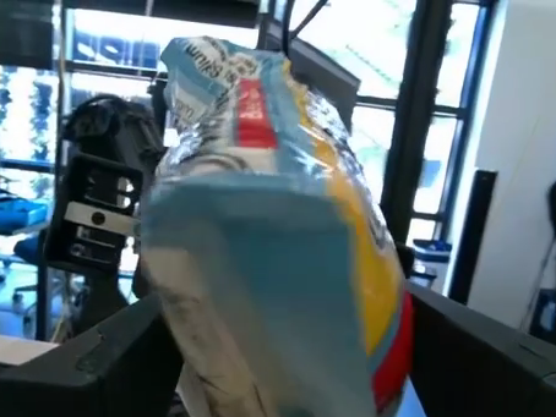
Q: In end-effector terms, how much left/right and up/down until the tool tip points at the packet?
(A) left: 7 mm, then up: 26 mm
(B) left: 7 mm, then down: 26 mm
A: (A)
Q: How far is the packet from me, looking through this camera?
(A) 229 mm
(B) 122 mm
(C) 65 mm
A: (C)
